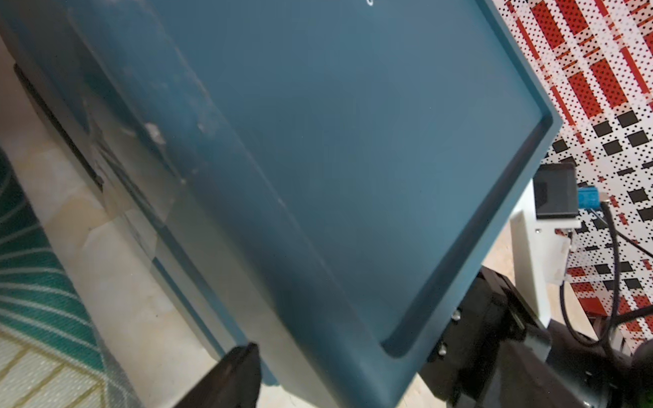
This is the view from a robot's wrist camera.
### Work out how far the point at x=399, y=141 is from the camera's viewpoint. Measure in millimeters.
120 mm

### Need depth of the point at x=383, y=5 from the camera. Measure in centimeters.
13.3 cm

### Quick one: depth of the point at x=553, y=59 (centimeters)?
46.1 cm

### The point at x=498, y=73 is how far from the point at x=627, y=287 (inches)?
23.2 in

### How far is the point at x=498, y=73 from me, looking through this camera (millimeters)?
163 mm

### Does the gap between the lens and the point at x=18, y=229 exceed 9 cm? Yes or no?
yes

